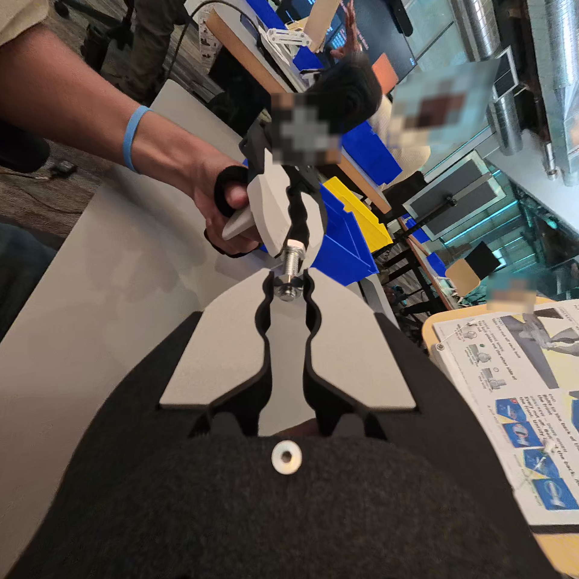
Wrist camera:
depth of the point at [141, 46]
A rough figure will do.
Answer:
136 cm, roughly.
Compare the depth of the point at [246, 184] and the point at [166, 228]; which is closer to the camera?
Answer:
The point at [246, 184] is the nearer one.
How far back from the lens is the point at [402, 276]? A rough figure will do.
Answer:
430 cm.
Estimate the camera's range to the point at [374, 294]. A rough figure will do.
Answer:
Approximately 74 cm.
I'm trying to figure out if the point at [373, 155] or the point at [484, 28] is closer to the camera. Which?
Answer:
The point at [373, 155].
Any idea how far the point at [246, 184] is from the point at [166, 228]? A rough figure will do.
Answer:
It comes to 18 cm.
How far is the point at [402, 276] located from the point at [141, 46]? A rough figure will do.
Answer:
423 cm
